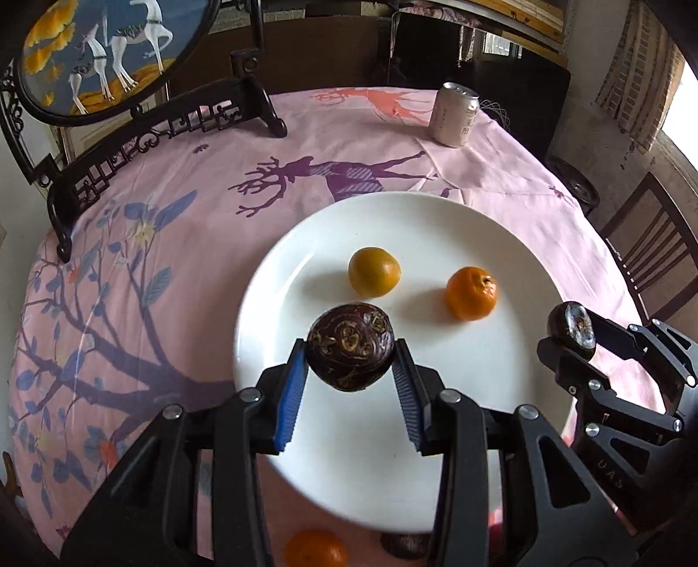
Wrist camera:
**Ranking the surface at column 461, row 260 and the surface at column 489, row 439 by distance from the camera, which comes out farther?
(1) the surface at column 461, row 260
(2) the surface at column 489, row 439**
1

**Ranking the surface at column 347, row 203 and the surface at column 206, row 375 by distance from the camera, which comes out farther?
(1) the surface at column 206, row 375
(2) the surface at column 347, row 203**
2

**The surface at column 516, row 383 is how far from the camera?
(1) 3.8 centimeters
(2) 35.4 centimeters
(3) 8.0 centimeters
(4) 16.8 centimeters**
4

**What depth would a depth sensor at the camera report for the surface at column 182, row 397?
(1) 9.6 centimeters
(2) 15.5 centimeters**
2

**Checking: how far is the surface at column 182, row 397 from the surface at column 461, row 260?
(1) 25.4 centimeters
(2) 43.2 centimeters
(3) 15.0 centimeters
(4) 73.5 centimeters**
1

